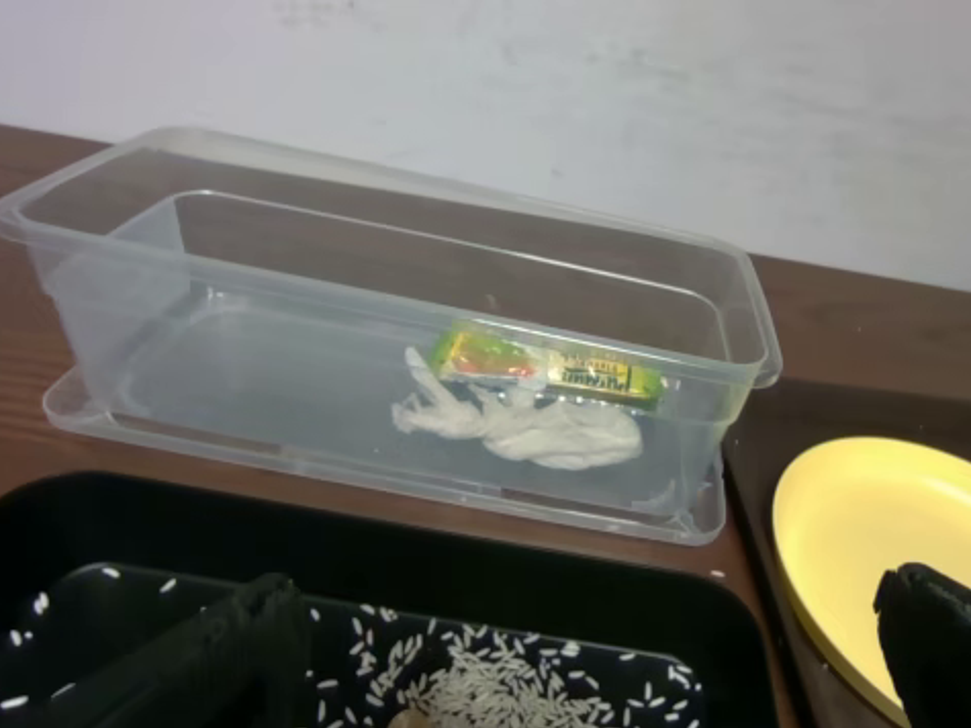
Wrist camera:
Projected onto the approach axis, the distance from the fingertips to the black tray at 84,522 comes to 117 mm.
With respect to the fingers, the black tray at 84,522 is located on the left.
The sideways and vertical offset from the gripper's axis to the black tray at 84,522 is 181 mm to the left and 82 mm down.
